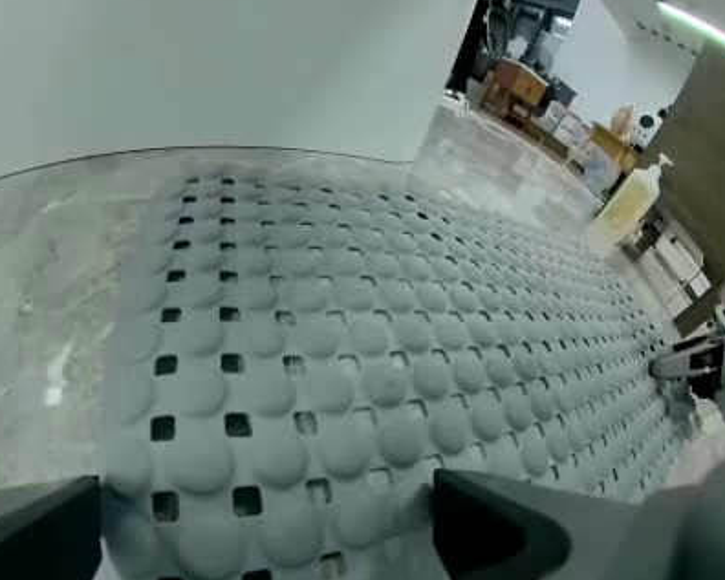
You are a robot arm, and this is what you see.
Operator: I'd like the distance from the camera to the surface at (374,405). Answer in centimetres.
Robot: 12.1
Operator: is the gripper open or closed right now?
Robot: The gripper is open, with a wide gap between its fingers.
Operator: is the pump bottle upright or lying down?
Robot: standing upright
Operator: Estimate depth: the mat located at (392,359). Answer in centimetres.
Robot: 14.2
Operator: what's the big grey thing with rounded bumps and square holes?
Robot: a bumpy non-slip mat
